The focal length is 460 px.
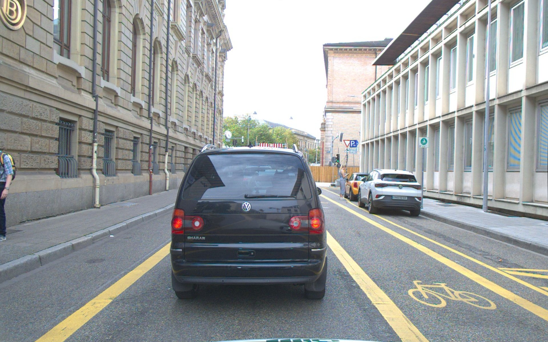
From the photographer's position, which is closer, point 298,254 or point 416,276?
point 298,254

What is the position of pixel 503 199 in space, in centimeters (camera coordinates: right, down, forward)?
(828, 108, 1695)

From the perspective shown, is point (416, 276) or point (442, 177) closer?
point (416, 276)

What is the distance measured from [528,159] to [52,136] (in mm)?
14775

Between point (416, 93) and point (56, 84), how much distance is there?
73.3 ft

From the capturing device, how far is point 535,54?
15574 millimetres

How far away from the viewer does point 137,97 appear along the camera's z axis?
830 inches

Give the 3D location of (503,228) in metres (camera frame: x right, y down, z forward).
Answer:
(6.10, 1.55, 12.49)

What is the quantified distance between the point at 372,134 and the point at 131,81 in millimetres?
26170

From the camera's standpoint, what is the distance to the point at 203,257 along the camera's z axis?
4.73 m

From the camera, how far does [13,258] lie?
7.07m

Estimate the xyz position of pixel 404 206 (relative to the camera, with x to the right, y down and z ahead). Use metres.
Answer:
(4.50, 1.30, 16.43)

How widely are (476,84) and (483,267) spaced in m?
13.7

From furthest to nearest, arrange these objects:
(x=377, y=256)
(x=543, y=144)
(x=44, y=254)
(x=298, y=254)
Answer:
1. (x=543, y=144)
2. (x=377, y=256)
3. (x=44, y=254)
4. (x=298, y=254)

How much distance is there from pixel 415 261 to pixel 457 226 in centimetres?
687

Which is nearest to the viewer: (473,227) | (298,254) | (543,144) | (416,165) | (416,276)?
(298,254)

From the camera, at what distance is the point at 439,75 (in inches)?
990

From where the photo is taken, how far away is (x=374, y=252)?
8.62 m

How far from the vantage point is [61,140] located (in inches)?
513

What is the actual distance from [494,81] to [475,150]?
2.81 m

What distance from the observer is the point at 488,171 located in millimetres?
17771

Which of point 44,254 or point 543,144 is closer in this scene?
point 44,254

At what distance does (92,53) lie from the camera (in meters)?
14.8
